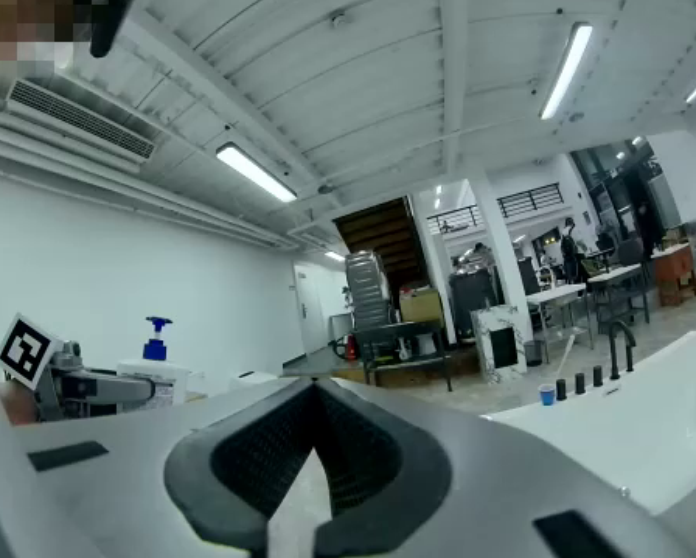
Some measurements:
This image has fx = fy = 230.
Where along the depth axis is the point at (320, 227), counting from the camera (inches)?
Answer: 181.6in
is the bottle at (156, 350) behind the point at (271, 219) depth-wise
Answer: no
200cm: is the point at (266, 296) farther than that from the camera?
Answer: yes
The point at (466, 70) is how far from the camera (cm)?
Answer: 161.0cm
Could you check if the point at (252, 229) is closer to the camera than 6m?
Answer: yes
